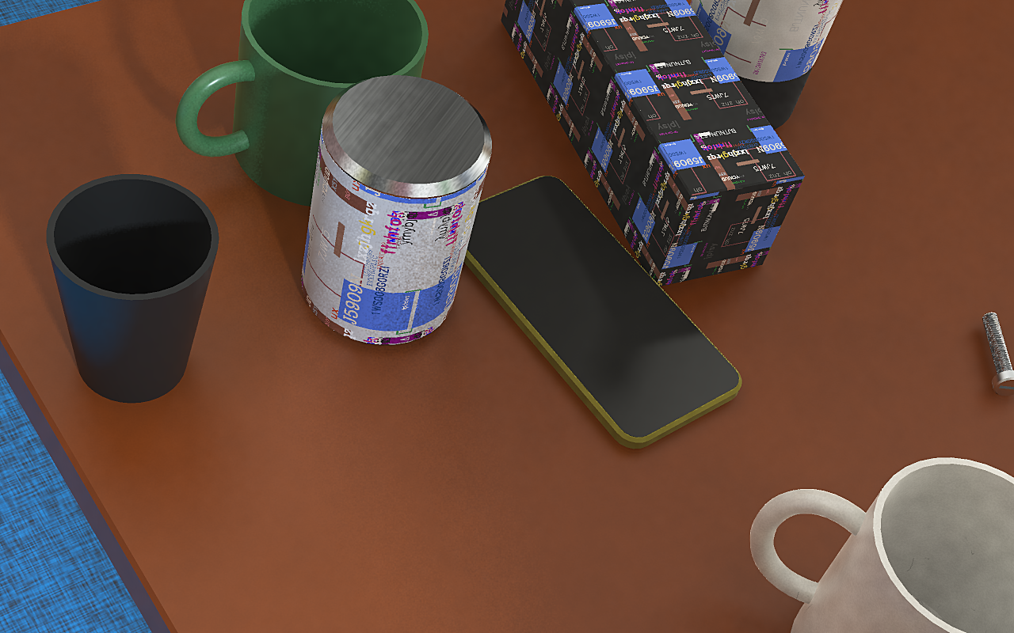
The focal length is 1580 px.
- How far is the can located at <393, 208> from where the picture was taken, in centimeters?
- 66.3 centimeters, roughly.
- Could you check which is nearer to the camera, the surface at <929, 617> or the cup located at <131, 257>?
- Pretty sure it's the surface at <929, 617>.
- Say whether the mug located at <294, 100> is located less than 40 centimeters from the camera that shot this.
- No
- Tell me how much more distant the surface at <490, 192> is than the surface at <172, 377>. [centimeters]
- Something like 12.4 centimeters.
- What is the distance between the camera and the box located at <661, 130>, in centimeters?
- About 76.9 centimeters.
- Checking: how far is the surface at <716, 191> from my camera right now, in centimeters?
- It's roughly 75.0 centimeters from the lens.
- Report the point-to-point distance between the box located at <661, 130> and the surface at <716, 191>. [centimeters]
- About 4.4 centimeters apart.
